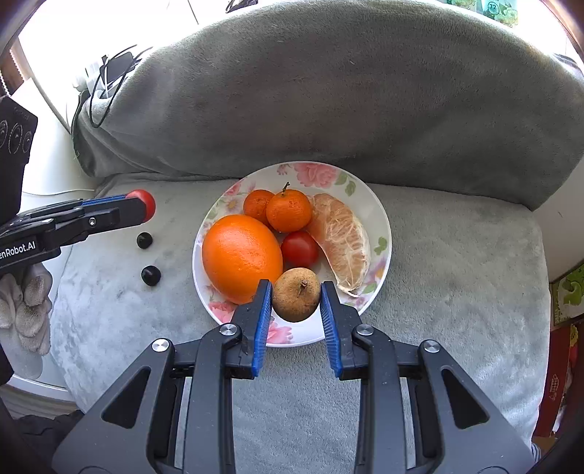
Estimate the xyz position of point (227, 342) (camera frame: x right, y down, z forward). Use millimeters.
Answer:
(-23, 40, 70)

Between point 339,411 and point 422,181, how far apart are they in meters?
0.233

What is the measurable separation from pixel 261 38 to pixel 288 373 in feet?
0.859

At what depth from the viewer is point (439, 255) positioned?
0.579ft

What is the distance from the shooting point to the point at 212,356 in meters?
0.063

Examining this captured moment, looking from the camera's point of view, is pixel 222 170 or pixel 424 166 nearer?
pixel 424 166

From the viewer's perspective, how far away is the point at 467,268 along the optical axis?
161 millimetres

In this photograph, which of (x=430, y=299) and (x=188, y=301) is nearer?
(x=430, y=299)

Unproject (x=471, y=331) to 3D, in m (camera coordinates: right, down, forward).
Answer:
(0.154, 0.088, 0.133)

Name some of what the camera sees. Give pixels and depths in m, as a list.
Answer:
- grey blanket (456,276): 0.162 m
- floral plate (379,218): 0.179 m
- peeled citrus segment (341,243): 0.167 m

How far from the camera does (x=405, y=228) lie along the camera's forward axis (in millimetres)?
199

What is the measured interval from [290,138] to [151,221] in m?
0.234

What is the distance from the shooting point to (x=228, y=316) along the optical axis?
168 millimetres

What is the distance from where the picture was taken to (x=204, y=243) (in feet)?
0.576

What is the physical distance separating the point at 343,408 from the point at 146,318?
22.7cm

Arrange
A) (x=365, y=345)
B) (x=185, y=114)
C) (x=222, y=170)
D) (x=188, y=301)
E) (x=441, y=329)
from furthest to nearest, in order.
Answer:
(x=222, y=170)
(x=188, y=301)
(x=185, y=114)
(x=441, y=329)
(x=365, y=345)

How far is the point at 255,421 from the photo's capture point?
5.34 inches

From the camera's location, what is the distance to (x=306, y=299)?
0.108m
